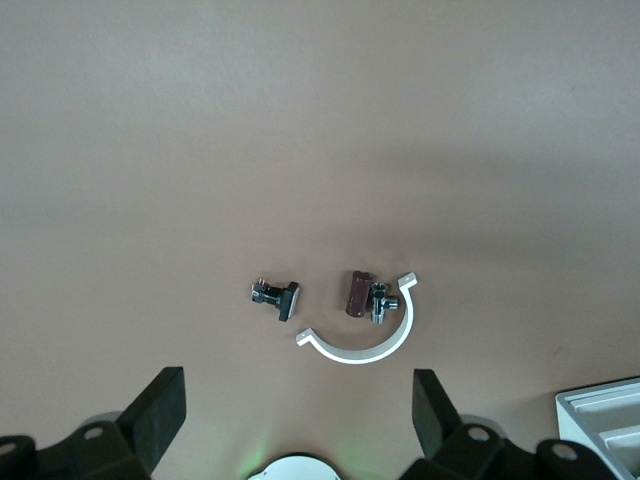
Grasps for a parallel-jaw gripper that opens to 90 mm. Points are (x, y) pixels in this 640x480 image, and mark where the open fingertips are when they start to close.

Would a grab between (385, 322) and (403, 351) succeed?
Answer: Yes

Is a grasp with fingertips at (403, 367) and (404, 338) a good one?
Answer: No

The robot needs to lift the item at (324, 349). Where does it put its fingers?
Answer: [[378, 329], [402, 352]]

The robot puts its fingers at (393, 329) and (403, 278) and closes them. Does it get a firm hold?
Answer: No

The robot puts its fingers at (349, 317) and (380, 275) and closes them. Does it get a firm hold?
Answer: Yes

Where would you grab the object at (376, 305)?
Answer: [[346, 274], [389, 313]]

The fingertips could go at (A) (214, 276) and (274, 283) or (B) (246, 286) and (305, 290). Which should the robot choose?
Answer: B

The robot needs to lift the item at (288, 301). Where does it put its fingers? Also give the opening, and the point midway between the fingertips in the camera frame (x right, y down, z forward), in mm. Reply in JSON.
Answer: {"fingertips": [[246, 295], [305, 296]], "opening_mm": 87, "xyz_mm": [-69, 75, 564]}

